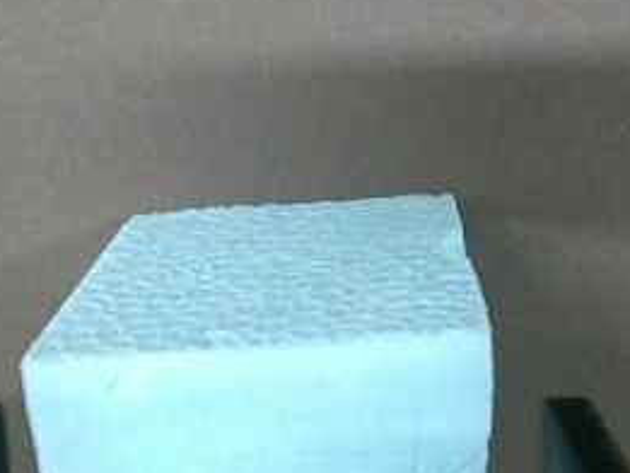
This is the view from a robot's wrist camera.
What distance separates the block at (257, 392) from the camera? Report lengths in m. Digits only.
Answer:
0.112
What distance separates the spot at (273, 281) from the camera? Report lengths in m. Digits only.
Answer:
0.130
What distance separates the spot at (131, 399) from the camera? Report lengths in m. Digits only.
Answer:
0.113
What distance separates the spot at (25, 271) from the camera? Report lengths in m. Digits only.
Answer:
0.172
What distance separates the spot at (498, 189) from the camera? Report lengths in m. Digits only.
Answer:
0.161
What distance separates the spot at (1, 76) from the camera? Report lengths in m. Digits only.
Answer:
0.160
